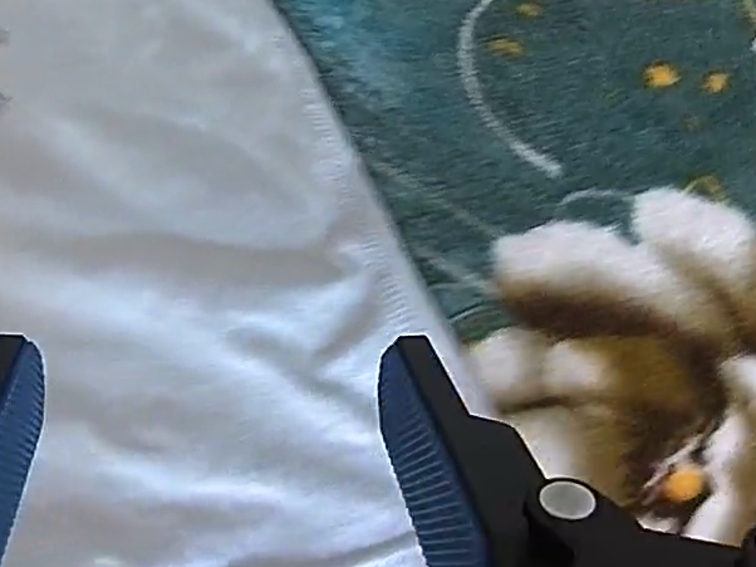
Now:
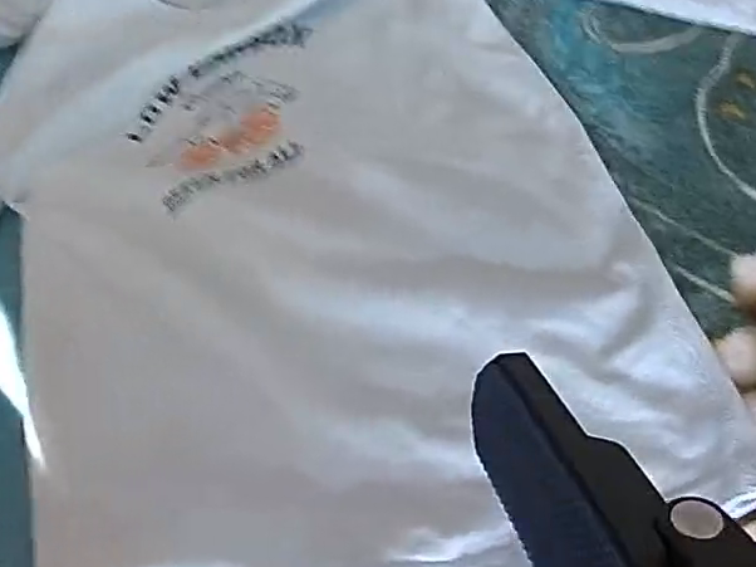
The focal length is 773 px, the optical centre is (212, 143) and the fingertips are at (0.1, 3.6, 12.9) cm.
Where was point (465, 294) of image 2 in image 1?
[160, 277]
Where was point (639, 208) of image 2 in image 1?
[378, 170]
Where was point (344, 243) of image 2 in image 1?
[38, 212]
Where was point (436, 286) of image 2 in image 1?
[129, 265]
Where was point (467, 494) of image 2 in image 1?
[160, 520]
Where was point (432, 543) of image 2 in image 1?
out of view
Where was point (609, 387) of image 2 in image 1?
[325, 401]
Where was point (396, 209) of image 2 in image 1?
[93, 171]
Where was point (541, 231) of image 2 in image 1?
[255, 200]
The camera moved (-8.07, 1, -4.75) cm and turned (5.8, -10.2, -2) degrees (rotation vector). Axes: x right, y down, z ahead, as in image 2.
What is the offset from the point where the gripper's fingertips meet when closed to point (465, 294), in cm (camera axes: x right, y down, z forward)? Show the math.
Match in image 1: (160, 277)
Lens distortion: too large to triangulate
Depth ≈ 31.2 cm
Right of the camera ≈ 10.7 cm
Down from the camera ≈ 6.4 cm
From the fingertips = (right, down, depth) - fingertips = (10.7, 6.4, 31.2) - (0.1, 3.6, 12.9) = (10.6, 2.8, 18.3) cm
Would the fingertips close on that exact spot? no
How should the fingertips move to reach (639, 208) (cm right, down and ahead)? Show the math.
Match in image 1: (378, 170)
Lens distortion: too large to triangulate
Depth ≈ 29.3 cm
Right of the camera ≈ 18.2 cm
Down from the camera ≈ 2.8 cm
From the fingertips = (right, down, depth) - fingertips = (18.2, 2.8, 29.3) - (0.1, 3.6, 12.9) = (18.1, -0.8, 16.4) cm
Would the fingertips close on that exact spot? no
